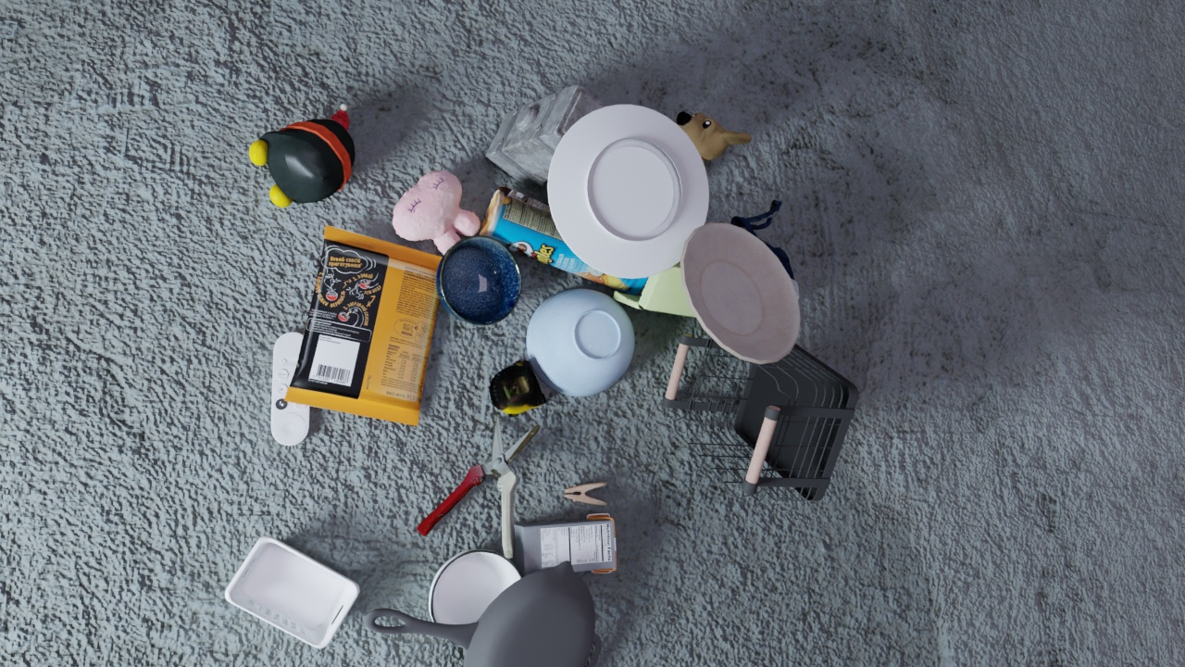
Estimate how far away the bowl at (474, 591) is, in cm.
103.3
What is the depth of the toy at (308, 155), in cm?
103.4
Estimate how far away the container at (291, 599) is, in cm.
97.4
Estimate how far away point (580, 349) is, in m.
1.088
